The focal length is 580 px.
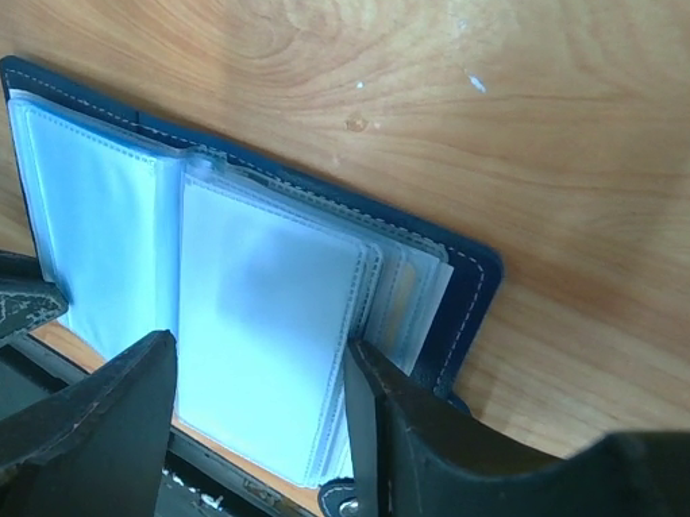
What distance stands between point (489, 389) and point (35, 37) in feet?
0.531

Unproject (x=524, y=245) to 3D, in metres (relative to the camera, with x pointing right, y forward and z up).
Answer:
(0.037, 0.125, 0.003)

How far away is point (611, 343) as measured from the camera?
0.415 ft

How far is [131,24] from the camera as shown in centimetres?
14.6

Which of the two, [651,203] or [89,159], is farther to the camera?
[89,159]

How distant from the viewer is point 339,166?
0.450ft

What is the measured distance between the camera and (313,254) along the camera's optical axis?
139mm

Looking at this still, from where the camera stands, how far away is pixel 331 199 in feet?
0.457

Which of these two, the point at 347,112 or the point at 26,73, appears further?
the point at 26,73

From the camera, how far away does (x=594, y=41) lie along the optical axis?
0.340ft

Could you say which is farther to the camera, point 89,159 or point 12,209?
point 12,209

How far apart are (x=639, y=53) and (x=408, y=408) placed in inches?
2.74

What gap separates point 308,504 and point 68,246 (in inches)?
4.94

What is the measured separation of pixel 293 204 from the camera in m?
0.140

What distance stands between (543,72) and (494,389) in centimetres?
7.5

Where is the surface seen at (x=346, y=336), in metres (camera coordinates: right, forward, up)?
(0.000, 0.145, -0.020)

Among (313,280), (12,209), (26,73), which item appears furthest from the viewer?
(12,209)

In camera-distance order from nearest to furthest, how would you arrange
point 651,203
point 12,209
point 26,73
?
1. point 651,203
2. point 26,73
3. point 12,209

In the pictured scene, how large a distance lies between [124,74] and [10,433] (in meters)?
0.108

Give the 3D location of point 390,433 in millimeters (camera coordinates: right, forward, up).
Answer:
(7, 88, -27)

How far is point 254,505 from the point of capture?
0.240 metres

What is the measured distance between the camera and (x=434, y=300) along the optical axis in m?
0.136

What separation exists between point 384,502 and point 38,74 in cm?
15.7
